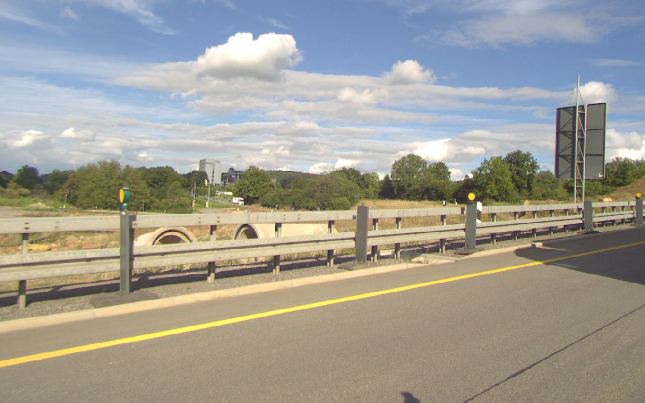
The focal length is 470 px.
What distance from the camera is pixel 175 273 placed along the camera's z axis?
8541 millimetres

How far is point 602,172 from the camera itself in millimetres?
19124

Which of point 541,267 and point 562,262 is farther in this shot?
point 562,262

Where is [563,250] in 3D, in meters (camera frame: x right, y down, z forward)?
(6.39, 1.25, 12.43)

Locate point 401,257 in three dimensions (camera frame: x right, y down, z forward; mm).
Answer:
(1849, 1255, 10952)

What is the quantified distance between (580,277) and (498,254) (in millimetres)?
3147

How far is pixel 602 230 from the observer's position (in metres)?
17.3

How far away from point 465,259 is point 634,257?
414cm

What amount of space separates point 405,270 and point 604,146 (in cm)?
1440

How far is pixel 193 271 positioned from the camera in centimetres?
862

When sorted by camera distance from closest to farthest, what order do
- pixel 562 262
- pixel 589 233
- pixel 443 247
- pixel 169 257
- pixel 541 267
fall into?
pixel 169 257, pixel 541 267, pixel 562 262, pixel 443 247, pixel 589 233

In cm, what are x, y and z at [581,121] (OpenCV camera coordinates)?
(1094, -327, 1970)

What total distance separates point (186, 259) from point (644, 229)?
19367 mm

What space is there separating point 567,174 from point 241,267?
16.5 m

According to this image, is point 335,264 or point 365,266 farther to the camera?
point 335,264

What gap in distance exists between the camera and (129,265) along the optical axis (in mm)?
6160

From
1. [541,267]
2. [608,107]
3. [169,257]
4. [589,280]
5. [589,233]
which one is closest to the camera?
[169,257]

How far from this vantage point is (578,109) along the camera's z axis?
1987cm

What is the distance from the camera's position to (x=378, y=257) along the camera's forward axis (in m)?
10.5

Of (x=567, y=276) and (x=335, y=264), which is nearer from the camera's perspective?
(x=567, y=276)

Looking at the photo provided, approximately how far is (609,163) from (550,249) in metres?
8.85

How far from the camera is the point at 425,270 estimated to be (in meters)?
9.16

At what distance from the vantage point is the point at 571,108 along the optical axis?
20.1 meters
